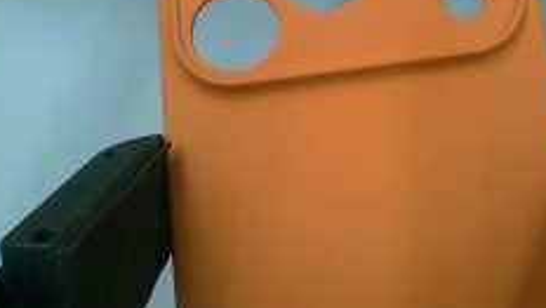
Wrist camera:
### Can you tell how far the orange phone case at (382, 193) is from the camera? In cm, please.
Around 8.4 cm.

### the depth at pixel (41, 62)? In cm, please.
About 28.6 cm.

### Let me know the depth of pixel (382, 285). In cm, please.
I'd say 8.2 cm.

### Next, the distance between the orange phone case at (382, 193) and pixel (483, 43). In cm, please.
About 3.2 cm apart.

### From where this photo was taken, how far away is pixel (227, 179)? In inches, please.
About 3.5 in from the camera.

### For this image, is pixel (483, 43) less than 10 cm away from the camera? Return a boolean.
True

